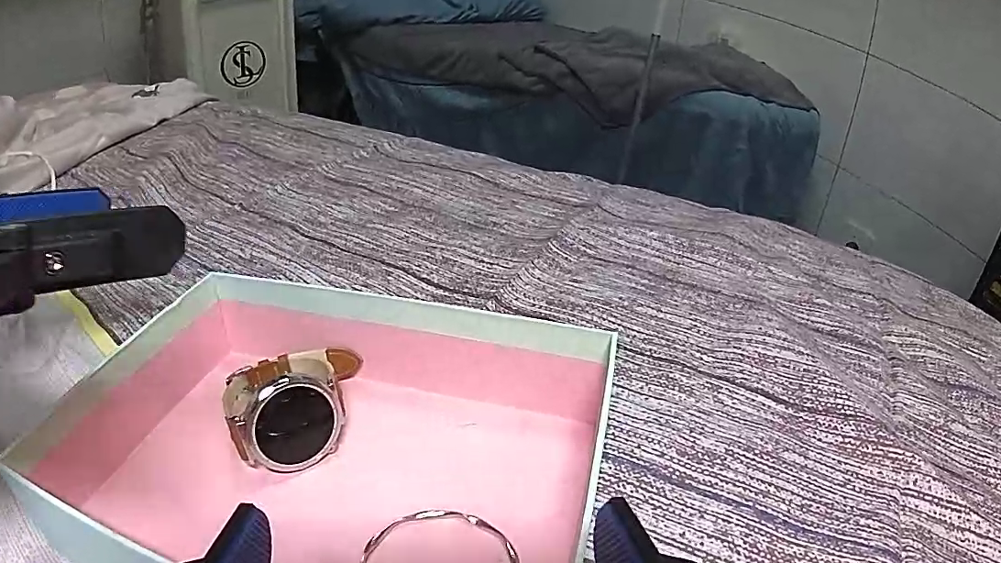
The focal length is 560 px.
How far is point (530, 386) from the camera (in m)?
0.24
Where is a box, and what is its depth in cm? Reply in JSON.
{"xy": [483, 413], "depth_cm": 24.8}
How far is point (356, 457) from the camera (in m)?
0.23
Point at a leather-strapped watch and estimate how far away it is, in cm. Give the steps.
Pixel: (280, 405)
Opposite edges: (228, 422), (344, 405)
Apparent span = √((344 − 228)² + (422 − 405)²) = 117 px
True span ≈ 4.7 cm
Distance from the camera = focal length × true span / apparent span = 560 × 4.7 / 117 = 22.5 cm
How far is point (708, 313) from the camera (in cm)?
30.3
